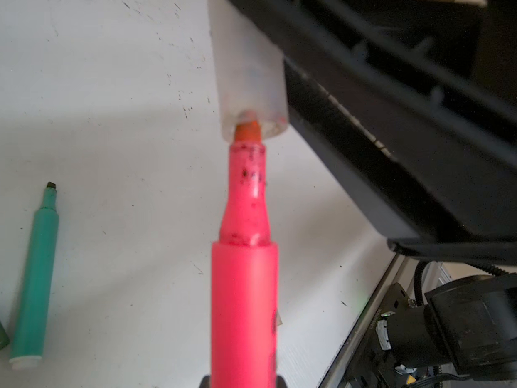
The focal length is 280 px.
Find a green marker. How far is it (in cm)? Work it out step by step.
Pixel: (32, 320)
Edge pixels: (24, 368), (51, 182)
Span in pixels = √((51 − 24)² + (368 − 182)²) = 188 px
Real span ≈ 11.7 cm
Depth = focal length × real span / span in pixels = 280 × 11.7 / 188 = 17.4 cm
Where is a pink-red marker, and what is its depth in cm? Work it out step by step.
Pixel: (245, 250)
Edge pixels: (211, 302), (276, 303)
Span in pixels = √((276 − 211)² + (303 − 302)²) = 65 px
Real span ≈ 1.4 cm
Depth = focal length × real span / span in pixels = 280 × 1.4 / 65 = 6.0 cm
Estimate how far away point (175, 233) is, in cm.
25.7
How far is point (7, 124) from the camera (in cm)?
21.7
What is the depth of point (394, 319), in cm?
34.6
